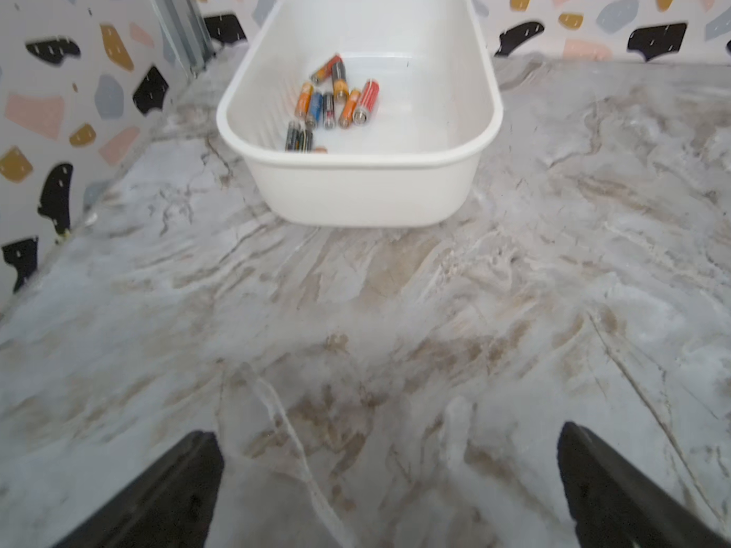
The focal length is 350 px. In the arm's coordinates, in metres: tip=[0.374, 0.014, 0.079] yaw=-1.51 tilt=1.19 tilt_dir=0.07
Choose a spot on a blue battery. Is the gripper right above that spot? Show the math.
Blue battery: at (313, 118)
Going straight down, the gripper lands at: (391, 492)
Error right in the picture ≈ -0.064 m
Error up in the picture ≈ 0.245 m
Picture right, in the arm's axes = (cos(yaw), sin(yaw)) = (cos(-1.51), sin(-1.51)) = (0.061, -0.998)
Picture up, in the arm's axes = (-sin(yaw), cos(yaw)) = (0.998, 0.061)
Move = error right × picture right + error up × picture up = -0.064 × (0.061, -0.998) + 0.245 × (0.998, 0.061) = (0.241, 0.079) m
Target = tip + move = (0.374, 0.014) + (0.241, 0.079) = (0.615, 0.093) m
Length of the move = √(0.241² + 0.079²) = 0.254 m
Lined up (within 0.02 m)? 0.254 ≥ 0.02, so no
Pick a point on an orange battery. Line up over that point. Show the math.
Orange battery: at (355, 94)
Going straight down, the gripper lands at: (391, 492)
Error right in the picture ≈ -0.030 m
Error up in the picture ≈ 0.273 m
Picture right, in the arm's axes = (cos(yaw), sin(yaw)) = (cos(-1.51), sin(-1.51)) = (0.061, -0.998)
Picture up, in the arm's axes = (-sin(yaw), cos(yaw)) = (0.998, 0.061)
Move = error right × picture right + error up × picture up = -0.030 × (0.061, -0.998) + 0.273 × (0.998, 0.061) = (0.271, 0.047) m
Target = tip + move = (0.374, 0.014) + (0.271, 0.047) = (0.645, 0.061) m
Length of the move = √(0.271² + 0.047²) = 0.275 m
Lined up before the move (within 0.02 m)? 0.275 ≥ 0.02, so no
